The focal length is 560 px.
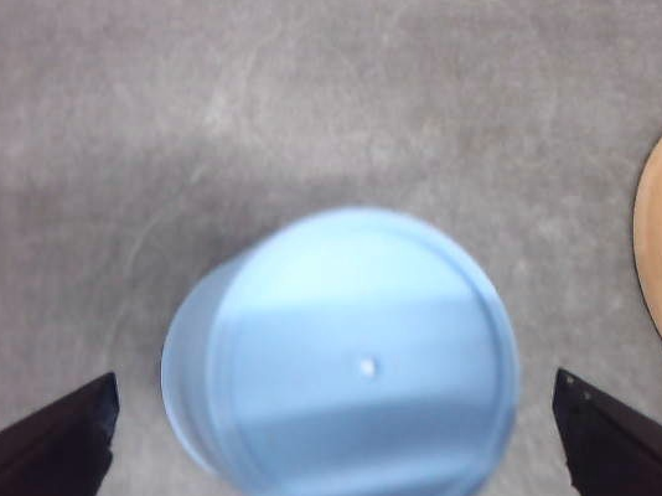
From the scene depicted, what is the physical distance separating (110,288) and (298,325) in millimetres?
123

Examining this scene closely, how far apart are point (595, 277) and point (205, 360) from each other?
0.643 feet

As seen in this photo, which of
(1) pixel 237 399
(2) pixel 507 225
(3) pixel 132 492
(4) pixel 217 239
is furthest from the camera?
(2) pixel 507 225

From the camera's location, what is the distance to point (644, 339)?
236mm

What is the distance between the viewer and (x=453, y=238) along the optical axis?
0.746ft

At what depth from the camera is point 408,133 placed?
0.233m

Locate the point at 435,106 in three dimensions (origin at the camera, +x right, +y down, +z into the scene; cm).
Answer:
(4.4, -6.0, 23.9)

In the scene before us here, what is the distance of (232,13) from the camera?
22.8 centimetres

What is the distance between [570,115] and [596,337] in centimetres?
9.8

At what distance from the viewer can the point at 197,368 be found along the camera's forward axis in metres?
0.094

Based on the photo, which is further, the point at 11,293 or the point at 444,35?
the point at 444,35

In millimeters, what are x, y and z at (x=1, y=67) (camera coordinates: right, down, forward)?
(-118, -65, 205)

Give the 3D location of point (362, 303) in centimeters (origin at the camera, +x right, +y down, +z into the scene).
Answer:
(0.6, 1.0, 10.0)

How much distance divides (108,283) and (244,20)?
0.117 metres

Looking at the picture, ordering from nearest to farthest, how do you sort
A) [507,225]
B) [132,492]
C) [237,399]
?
1. [237,399]
2. [132,492]
3. [507,225]

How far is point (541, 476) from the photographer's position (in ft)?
0.701

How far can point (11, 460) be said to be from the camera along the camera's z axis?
0.284 feet

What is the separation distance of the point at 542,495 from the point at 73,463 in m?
0.180

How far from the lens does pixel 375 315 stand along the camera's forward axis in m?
0.100

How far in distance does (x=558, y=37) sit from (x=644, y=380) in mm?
155

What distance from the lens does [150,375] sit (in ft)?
0.634

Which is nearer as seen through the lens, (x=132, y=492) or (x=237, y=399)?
(x=237, y=399)
